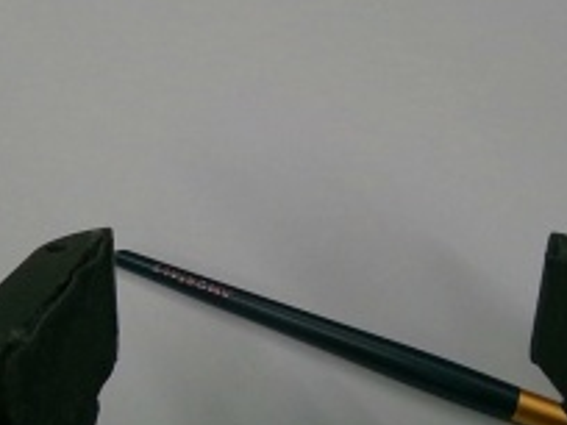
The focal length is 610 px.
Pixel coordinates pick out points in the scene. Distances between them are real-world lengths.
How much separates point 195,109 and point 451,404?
0.13 metres

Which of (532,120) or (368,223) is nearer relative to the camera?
(368,223)

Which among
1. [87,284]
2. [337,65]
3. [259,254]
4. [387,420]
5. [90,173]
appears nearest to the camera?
[87,284]

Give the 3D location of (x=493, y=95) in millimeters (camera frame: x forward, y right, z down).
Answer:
(208, 71, -40)

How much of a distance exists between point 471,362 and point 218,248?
7.3cm

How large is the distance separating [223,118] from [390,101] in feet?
0.19

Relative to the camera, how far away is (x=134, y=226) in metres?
0.18

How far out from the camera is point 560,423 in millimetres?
130

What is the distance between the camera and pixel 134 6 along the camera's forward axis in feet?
0.83

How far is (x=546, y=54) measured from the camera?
0.22 m

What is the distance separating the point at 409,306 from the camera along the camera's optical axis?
0.16 metres

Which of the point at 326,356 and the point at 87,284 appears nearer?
the point at 87,284

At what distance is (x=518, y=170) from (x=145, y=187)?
0.375ft

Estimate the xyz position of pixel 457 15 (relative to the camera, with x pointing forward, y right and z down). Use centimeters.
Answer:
(23.9, 6.8, -7.7)

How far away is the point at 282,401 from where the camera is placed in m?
0.14

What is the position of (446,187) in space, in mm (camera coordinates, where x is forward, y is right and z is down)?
(182, 49, -7)

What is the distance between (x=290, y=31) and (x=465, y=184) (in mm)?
97

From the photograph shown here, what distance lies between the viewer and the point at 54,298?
0.07 m

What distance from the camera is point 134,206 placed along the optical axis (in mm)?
182

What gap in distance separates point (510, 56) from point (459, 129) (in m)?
0.04

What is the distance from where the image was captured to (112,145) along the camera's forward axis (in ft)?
0.66

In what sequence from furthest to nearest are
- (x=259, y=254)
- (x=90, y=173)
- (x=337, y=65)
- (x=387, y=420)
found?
(x=337, y=65)
(x=90, y=173)
(x=259, y=254)
(x=387, y=420)
